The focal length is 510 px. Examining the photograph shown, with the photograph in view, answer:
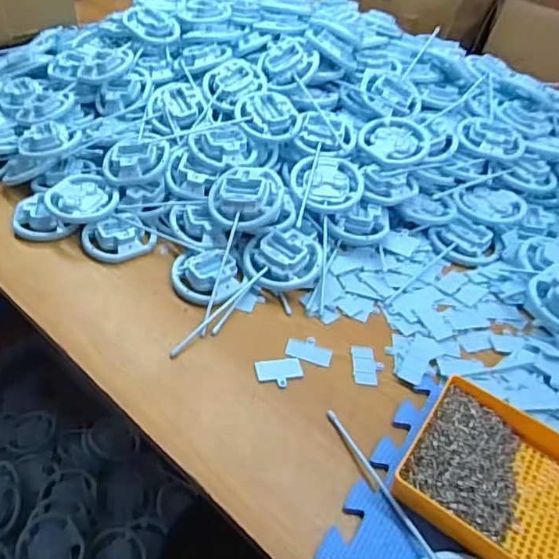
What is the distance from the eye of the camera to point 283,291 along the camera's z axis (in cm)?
69.2

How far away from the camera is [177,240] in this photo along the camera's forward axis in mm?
719

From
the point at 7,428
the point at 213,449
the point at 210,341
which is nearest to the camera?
the point at 213,449

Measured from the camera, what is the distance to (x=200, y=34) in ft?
2.994

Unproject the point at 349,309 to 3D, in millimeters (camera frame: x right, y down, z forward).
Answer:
(86, 36, 695)

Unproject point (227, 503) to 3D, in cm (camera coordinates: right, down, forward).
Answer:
(-5.3, 20.8, 49.4)

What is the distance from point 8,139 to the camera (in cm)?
79.3

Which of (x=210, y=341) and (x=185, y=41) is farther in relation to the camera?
(x=185, y=41)

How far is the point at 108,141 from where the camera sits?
0.794 m

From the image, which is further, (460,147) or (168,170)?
(460,147)

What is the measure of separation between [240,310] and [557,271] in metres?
0.419

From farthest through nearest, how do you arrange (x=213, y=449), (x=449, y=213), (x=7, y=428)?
1. (x=7, y=428)
2. (x=449, y=213)
3. (x=213, y=449)

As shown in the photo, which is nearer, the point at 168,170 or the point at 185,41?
the point at 168,170

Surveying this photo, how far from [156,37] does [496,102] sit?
634 millimetres

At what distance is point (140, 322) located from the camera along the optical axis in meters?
0.635

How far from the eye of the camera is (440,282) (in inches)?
30.21

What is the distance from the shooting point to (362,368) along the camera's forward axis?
24.84 inches

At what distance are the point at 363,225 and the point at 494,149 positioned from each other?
28.0 cm

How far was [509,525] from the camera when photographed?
0.509 m

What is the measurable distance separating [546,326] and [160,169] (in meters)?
0.570

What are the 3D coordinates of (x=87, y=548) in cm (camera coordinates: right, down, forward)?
(-32.5, 44.4, 85.4)

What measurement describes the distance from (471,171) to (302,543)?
0.636m

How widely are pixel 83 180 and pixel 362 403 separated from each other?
1.664 feet
